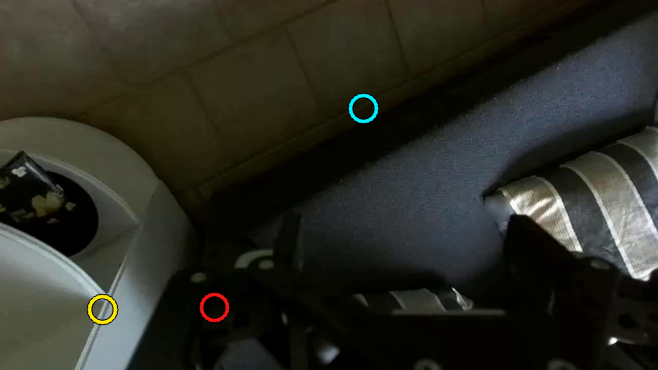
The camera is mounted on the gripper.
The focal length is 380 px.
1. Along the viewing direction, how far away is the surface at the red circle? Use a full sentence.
The distance between the lens and the surface at the red circle is 10.0 centimetres.
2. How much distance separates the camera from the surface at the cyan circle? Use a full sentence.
From the lens, the surface at the cyan circle is about 102.6 centimetres away.
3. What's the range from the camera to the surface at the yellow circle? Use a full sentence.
The distance from the camera to the surface at the yellow circle is 55.3 centimetres.
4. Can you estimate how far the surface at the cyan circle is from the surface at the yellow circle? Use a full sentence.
From the surface at the yellow circle to the surface at the cyan circle it is 74.5 centimetres.
